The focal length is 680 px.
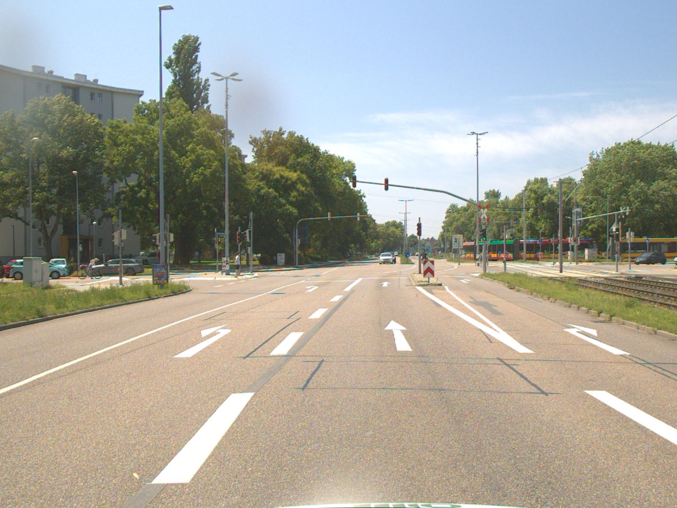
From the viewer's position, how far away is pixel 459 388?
311 inches

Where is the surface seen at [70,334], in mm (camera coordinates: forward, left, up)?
(14992, 5744, -1640)

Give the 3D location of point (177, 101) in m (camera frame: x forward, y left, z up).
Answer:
(79.74, 18.60, 16.73)

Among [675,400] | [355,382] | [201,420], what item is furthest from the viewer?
[355,382]

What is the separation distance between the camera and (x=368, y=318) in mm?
16192

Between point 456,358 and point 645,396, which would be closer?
point 645,396

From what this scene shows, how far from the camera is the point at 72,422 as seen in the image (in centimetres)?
650

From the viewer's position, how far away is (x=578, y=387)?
7845 millimetres

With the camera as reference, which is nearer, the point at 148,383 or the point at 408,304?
the point at 148,383

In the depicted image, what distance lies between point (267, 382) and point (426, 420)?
266 cm

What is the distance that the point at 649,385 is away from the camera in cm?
804

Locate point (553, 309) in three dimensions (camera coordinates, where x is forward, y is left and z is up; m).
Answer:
(19.49, -6.22, -1.54)

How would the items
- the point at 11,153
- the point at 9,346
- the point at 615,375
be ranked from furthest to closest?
1. the point at 11,153
2. the point at 9,346
3. the point at 615,375

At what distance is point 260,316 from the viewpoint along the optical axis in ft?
57.5

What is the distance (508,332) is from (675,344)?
121 inches

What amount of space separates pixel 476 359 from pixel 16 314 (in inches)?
492

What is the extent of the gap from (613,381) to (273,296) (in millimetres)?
18699

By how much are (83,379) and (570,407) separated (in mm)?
6073

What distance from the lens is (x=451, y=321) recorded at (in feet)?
51.4

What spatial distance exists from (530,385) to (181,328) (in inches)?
358

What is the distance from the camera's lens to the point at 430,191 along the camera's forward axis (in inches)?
1902

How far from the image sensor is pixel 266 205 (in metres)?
78.6

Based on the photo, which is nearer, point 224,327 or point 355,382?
point 355,382
